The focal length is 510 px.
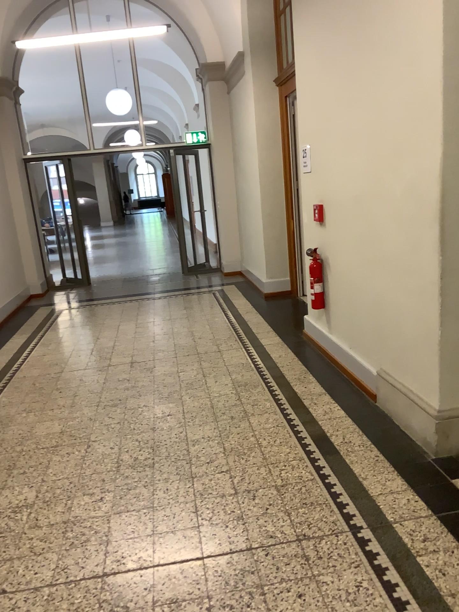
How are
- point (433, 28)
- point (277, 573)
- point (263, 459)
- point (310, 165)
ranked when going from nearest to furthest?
1. point (277, 573)
2. point (433, 28)
3. point (263, 459)
4. point (310, 165)

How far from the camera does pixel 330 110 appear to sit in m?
3.59

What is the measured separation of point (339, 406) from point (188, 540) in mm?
1477

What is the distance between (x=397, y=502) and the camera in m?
2.30

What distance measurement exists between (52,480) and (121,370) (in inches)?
64.8

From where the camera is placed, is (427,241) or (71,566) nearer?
(71,566)

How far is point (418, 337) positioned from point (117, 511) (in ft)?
5.74

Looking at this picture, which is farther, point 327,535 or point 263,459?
point 263,459

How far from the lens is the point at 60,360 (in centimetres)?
468

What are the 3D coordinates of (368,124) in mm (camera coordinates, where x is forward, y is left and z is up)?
(2988, -811, 1059)

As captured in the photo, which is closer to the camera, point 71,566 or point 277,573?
point 277,573

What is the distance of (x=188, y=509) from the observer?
94.0 inches

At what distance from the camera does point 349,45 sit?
3104 mm

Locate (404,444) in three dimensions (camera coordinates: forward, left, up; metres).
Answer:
(2.77, -0.95, -0.77)

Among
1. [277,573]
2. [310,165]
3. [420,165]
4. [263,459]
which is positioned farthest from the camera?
[310,165]

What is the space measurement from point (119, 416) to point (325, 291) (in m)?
1.92

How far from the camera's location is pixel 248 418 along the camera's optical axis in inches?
129

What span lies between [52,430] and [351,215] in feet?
8.04

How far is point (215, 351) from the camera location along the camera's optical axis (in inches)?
182

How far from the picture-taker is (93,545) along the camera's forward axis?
7.22 ft

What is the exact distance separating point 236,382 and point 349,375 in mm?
842

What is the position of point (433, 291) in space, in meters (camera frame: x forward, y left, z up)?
(2.48, -0.99, 0.06)

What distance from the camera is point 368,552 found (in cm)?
201
